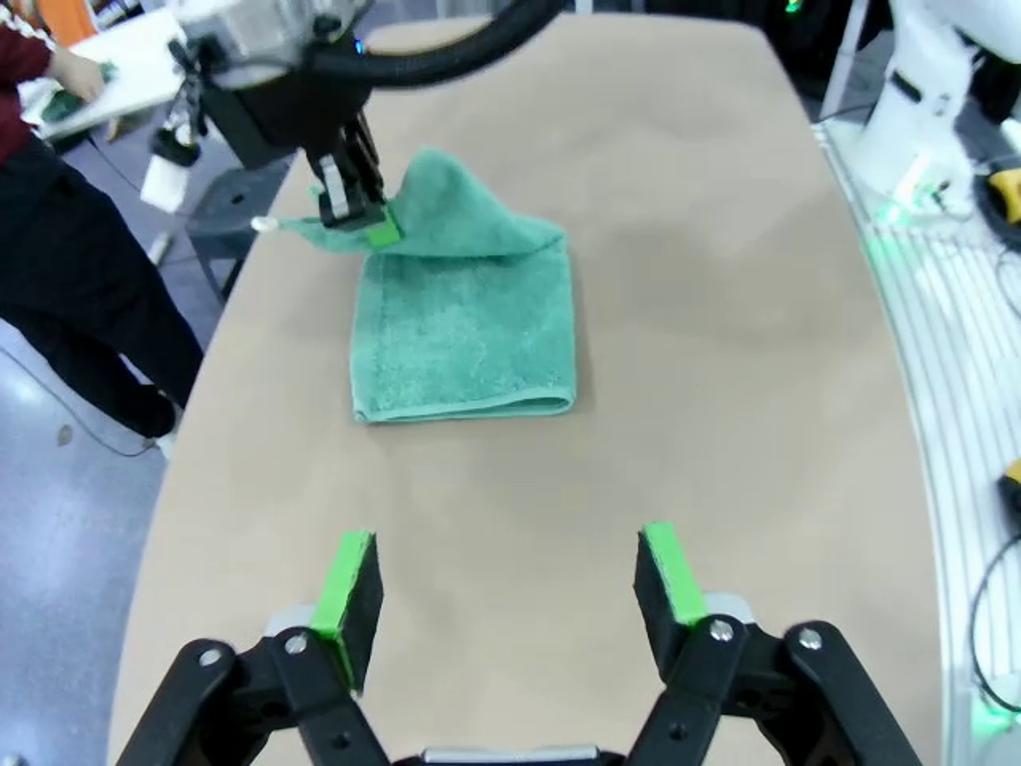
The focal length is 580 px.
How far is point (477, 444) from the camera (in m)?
0.407
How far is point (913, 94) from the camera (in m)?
0.538
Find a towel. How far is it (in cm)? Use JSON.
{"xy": [465, 327], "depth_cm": 44.6}
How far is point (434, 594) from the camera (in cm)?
35.7
